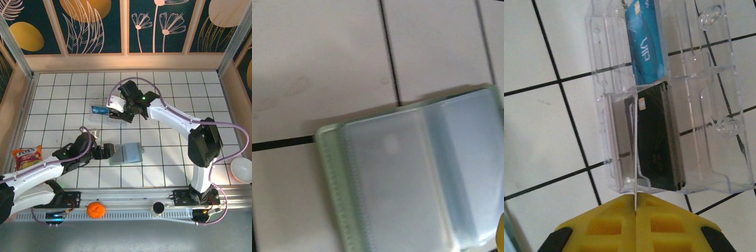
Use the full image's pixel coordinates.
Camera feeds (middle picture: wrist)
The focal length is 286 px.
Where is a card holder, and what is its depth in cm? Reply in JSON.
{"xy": [425, 192], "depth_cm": 17.1}
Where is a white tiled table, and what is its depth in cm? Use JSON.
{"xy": [302, 41], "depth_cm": 16.0}
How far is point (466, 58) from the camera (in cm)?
22.1
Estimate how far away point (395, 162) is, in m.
0.17
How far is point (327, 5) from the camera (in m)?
0.17
